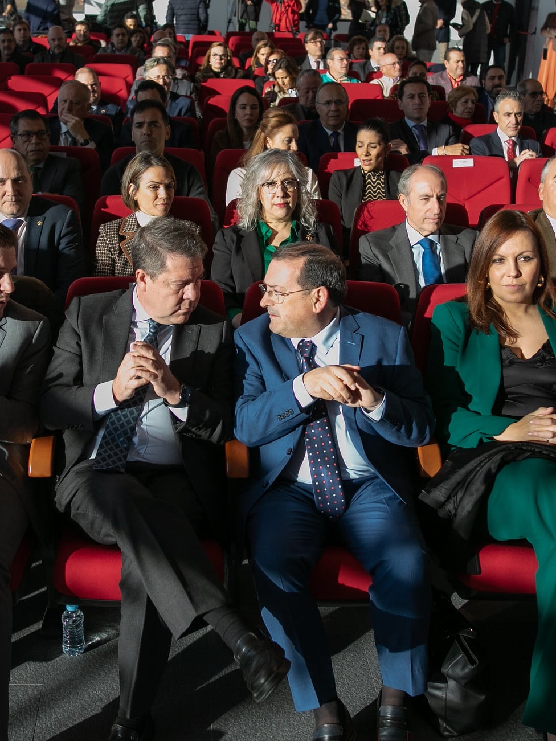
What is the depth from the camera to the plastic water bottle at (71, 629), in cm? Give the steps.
Edges: (72, 604), (74, 655)
True span across the line of sight ≈ 13.5 cm
Apparent span = sqrt((74 - 72)^2 + (655 - 604)^2) = 51 px
Focal length ≈ 930 px
Depth = focal length * true span / apparent span = 930 * 13.5 / 51 = 246.2 cm
